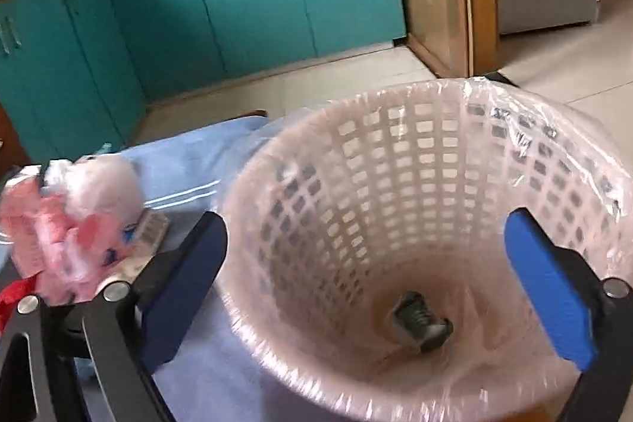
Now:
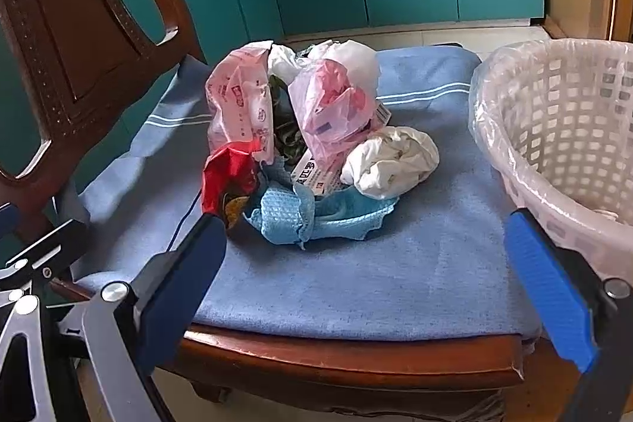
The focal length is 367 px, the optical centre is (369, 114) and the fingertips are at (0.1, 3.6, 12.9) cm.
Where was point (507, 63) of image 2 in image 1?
[268, 148]
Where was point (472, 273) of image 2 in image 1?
[223, 421]
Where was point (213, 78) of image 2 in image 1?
[2, 210]
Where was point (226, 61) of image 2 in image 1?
[8, 191]
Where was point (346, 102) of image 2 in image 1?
[73, 244]
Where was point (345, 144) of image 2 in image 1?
[93, 282]
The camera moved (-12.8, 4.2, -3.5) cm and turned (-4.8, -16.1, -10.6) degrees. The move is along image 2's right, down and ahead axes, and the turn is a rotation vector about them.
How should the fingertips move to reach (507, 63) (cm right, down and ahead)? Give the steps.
Match in image 1: (268, 148)
Lens distortion: too large to triangulate
Depth by eye ≈ 31.9 cm
Right of the camera ≈ 12.7 cm
Down from the camera ≈ -4.6 cm
From the fingertips = (right, down, depth) − fingertips = (12.7, -4.6, 31.9) − (0.1, 3.6, 12.9) = (12.6, -8.2, 19.0) cm
Between the fingers? no
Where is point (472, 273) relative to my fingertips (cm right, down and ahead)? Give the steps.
Match in image 1: (223, 421)
Lens distortion: too large to triangulate
Depth by eye ≈ 20.6 cm
Right of the camera ≈ 6.4 cm
Down from the camera ≈ 9.9 cm
From the fingertips = (right, down, depth) − fingertips = (6.4, 9.9, 20.6) − (0.1, 3.6, 12.9) = (6.3, 6.3, 7.7) cm
Between the fingers? no
